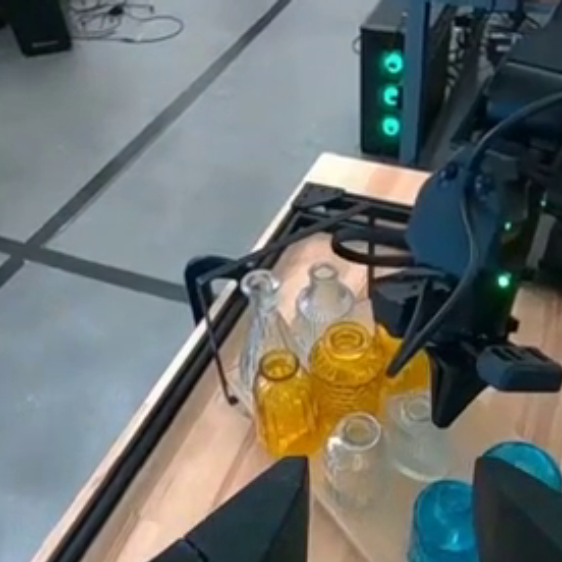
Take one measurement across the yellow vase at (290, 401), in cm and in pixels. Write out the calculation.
Physical size ≈ 5.5 cm
Opposite edges: (255, 409), (314, 397)
Apparent size = √((314 - 255)² + (409 - 397)²) = 60 px
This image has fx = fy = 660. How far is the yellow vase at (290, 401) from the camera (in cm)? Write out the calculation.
Depth = focal length × physical size / apparent size = 660 × 5.5 / 60 = 60.5 cm
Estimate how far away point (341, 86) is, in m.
2.996
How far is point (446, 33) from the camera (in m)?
2.322
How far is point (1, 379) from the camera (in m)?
1.894
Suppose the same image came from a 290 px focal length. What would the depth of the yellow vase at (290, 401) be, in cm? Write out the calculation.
Depth = focal length × physical size / apparent size = 290 × 5.5 / 60 = 26.6 cm
